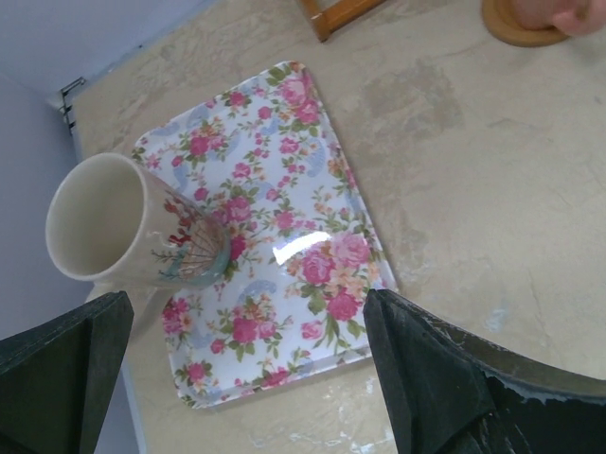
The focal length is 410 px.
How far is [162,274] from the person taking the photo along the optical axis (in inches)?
11.74

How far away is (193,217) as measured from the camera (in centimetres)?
32.0

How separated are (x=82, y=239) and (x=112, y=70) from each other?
31.7cm

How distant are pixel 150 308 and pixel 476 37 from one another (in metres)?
0.403

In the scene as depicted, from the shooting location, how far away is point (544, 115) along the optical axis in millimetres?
345

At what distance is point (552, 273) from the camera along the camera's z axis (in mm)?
313

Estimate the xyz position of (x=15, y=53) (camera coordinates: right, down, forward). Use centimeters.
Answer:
(-35.3, -21.4, 47.0)

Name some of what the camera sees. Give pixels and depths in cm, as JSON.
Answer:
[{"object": "cream mug", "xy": [122, 222], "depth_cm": 31.8}, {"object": "floral tray", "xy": [308, 284], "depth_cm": 35.9}]

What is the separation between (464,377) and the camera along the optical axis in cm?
8.1

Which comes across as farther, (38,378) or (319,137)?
(319,137)

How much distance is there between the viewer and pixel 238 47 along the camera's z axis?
45.9cm

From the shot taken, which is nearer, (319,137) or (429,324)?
(429,324)

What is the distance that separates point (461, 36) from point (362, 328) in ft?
0.918

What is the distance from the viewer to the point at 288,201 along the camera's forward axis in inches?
15.14

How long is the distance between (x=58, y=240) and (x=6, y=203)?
0.167 metres

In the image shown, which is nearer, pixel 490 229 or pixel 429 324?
pixel 429 324

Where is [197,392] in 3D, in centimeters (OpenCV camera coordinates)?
(-9.6, 15.1, 36.0)

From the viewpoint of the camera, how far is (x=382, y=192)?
0.366m
